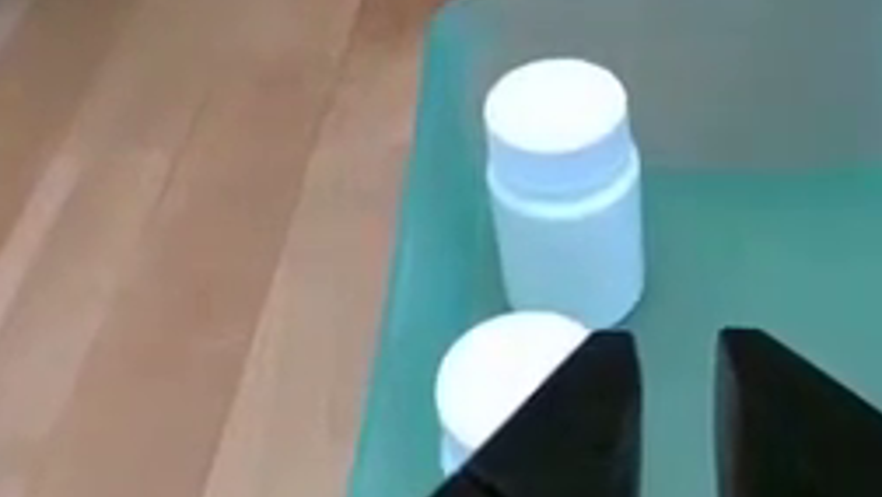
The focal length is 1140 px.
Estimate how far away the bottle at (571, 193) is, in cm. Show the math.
Real span ≈ 3.8 cm
Endpoints: (492, 198), (638, 190)
Span in the image = √((638 - 492)² + (198 - 190)²) = 146 px
Distance from the camera = focal length · real span / span in the image = 1140 · 3.8 / 146 = 29.7 cm
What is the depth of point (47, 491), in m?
0.296
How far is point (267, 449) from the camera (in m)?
0.300
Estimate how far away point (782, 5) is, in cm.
32.5
